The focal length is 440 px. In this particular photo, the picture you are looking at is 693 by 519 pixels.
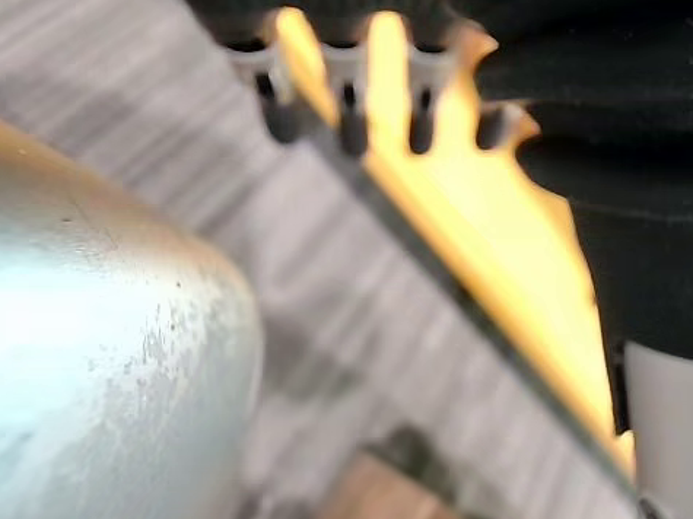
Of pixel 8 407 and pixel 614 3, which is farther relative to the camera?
pixel 8 407

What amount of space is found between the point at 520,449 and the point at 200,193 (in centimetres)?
70.2

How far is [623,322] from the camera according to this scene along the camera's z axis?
0.222 ft

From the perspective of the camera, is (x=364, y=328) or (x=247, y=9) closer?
(x=247, y=9)

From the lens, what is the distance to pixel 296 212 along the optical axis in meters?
0.62

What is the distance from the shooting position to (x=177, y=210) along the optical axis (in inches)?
21.54

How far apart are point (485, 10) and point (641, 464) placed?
8.4 centimetres

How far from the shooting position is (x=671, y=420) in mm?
69

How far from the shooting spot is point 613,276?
0.07 meters

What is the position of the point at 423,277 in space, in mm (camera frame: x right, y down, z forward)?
(127, 30, 713)

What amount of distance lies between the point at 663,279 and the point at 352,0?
2.81 inches

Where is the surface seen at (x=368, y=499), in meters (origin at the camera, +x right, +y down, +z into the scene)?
(0.029, 0.299, 0.565)

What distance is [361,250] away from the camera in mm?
663

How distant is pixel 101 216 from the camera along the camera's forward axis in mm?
119

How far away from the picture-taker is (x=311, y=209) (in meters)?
0.63

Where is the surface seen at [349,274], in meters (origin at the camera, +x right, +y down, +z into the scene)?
(0.006, 0.023, 0.653)

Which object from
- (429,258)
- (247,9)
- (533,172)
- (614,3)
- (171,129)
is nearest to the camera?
(614,3)

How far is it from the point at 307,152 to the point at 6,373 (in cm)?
56.4

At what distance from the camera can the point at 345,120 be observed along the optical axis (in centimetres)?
13.7

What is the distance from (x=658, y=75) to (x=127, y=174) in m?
0.56

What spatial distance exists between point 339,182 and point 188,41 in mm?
265

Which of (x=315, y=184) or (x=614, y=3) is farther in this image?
(x=315, y=184)

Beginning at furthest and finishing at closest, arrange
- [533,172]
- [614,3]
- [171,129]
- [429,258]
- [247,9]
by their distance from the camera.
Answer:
[429,258], [171,129], [247,9], [533,172], [614,3]
